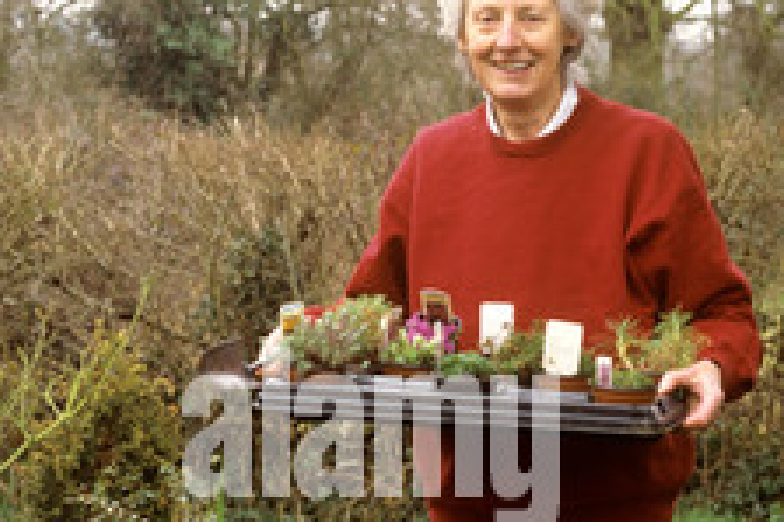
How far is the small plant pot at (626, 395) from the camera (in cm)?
296.7
